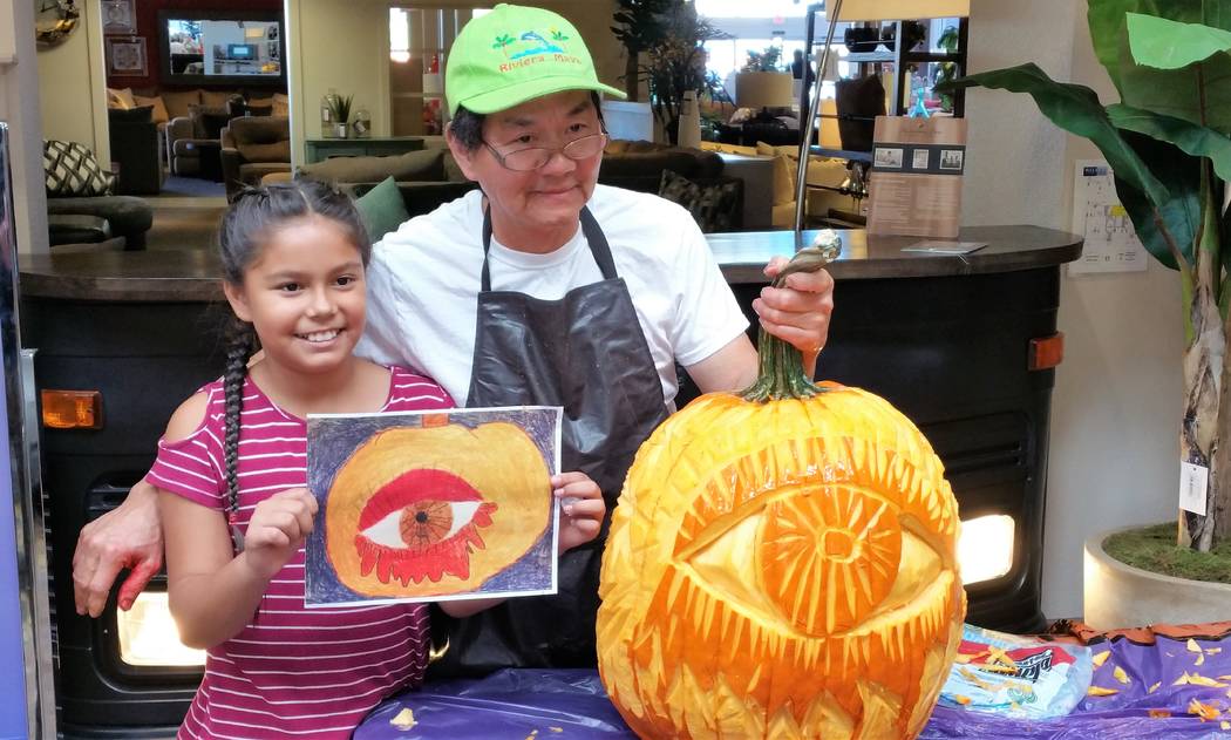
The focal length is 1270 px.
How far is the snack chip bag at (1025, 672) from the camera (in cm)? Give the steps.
Opposite edges: (952, 664), (1088, 689)
Physical size ~ 17.3 cm
Apparent size = sqrt((1088 - 952)**2 + (689 - 664)**2) = 138 px
Distance = focal length * physical size / apparent size = 1270 * 17.3 / 138 = 159.2 cm
